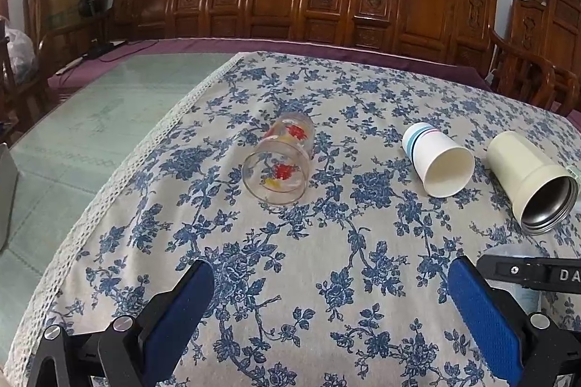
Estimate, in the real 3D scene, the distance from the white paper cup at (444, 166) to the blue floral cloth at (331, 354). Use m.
In the real scene, the white paper cup at (444, 166) and the blue floral cloth at (331, 354) are separated by 0.235 meters, point to point.
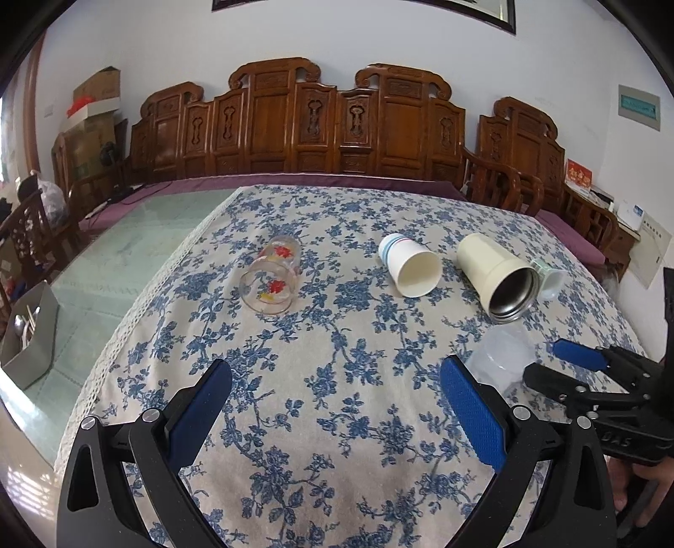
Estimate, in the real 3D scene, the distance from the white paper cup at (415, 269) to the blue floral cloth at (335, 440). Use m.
In the real scene, the white paper cup at (415, 269) and the blue floral cloth at (335, 440) are separated by 0.230 meters, point to point.
